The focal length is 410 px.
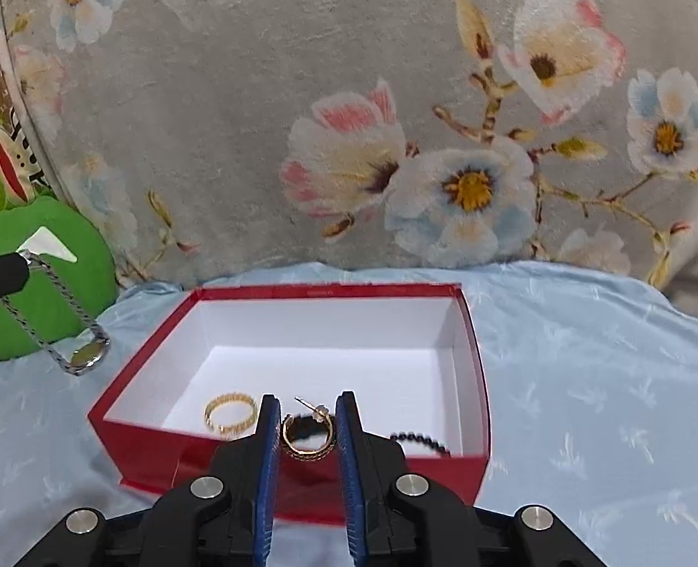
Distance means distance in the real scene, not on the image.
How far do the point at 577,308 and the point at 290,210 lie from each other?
1.401ft

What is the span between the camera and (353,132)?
50.2 centimetres

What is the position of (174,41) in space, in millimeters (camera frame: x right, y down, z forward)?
(-223, -331, 445)

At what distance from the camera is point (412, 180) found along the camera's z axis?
0.54 meters

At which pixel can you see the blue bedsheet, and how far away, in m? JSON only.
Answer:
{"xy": [603, 392], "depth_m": 0.393}

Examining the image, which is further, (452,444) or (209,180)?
(209,180)

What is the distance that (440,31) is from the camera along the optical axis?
41.1 cm

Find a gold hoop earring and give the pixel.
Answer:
[309, 438]

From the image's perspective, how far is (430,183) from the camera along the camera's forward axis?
535 millimetres

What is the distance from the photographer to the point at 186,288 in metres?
0.71

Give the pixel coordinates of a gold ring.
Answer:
(230, 411)

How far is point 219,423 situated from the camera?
0.40m

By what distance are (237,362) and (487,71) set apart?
1.566 ft

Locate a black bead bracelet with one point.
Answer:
(421,440)

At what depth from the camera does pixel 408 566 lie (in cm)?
6.1

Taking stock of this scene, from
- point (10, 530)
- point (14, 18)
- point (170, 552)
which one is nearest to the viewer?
point (170, 552)

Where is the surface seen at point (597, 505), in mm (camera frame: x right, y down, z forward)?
(221, 184, 268)

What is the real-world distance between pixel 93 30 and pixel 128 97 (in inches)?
5.21

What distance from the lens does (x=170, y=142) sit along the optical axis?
54.0cm

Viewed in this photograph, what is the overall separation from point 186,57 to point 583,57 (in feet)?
1.67

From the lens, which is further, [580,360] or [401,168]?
[401,168]
